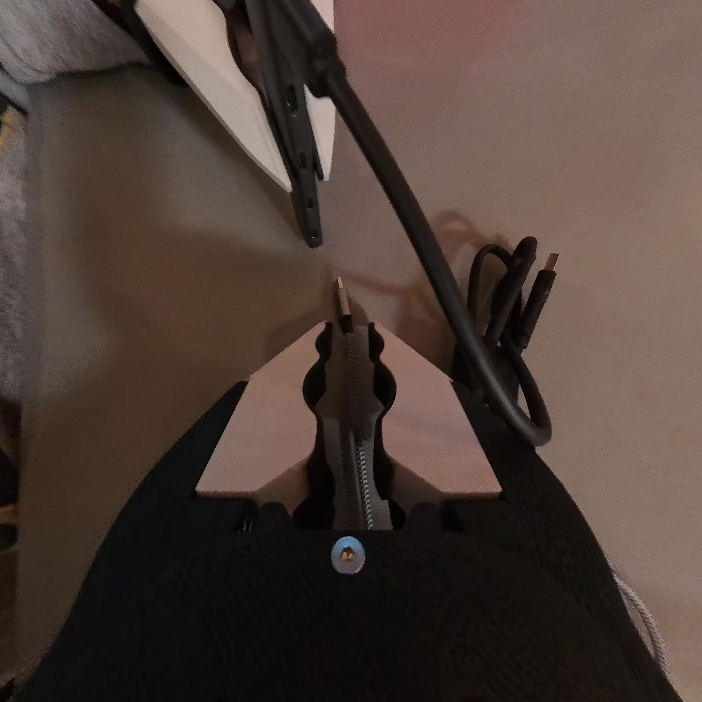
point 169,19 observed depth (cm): 9.0
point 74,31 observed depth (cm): 16.8
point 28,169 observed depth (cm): 17.2
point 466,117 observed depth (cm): 18.6
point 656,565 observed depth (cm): 13.9
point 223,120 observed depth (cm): 10.4
